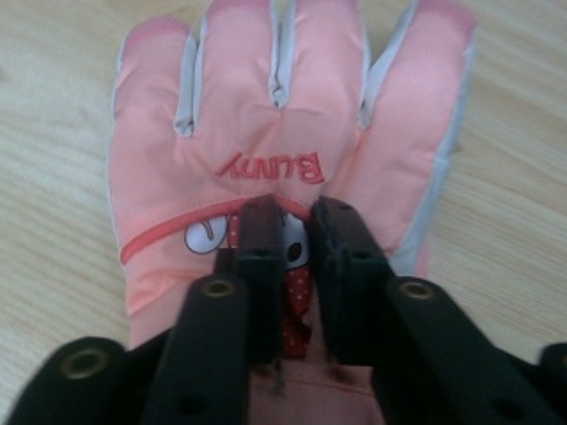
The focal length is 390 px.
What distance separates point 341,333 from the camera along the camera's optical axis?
80 mm

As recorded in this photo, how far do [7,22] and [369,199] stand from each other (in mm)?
147

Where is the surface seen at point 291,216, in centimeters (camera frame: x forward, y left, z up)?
(10.3, -0.2, -0.1)

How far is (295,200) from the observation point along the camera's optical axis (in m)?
0.10

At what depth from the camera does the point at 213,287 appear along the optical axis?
0.235 feet

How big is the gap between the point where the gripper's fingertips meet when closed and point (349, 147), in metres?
0.03

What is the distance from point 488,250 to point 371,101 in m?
0.07

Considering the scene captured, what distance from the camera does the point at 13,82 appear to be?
0.13 m

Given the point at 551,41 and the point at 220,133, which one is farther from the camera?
the point at 551,41

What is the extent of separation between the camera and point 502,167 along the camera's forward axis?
163mm

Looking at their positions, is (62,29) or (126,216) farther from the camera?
(62,29)

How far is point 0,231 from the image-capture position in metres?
0.11

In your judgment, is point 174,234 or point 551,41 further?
point 551,41

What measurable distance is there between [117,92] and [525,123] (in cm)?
16.6

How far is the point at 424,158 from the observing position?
115mm

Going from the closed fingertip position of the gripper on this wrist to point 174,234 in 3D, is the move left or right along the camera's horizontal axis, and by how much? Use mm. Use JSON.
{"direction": "left", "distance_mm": 28}

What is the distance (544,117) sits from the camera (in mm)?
177

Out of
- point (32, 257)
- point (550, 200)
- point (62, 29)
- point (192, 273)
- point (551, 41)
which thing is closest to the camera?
point (192, 273)

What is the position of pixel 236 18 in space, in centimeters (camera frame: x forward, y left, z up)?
(11.6, 1.4, 5.9)

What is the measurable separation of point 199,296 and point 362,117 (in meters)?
0.08

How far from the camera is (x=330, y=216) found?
0.304ft

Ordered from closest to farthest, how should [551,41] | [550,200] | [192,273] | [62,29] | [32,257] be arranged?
[192,273], [32,257], [62,29], [550,200], [551,41]

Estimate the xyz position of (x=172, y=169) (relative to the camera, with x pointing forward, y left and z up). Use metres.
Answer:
(0.098, 0.029, 0.011)

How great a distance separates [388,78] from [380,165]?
0.094ft

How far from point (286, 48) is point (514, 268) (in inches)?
4.50

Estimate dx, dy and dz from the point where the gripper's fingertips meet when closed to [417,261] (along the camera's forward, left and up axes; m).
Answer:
(0.003, -0.038, -0.008)

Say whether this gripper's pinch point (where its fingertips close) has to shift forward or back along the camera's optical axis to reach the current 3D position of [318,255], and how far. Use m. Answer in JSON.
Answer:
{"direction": "back", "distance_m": 0.021}
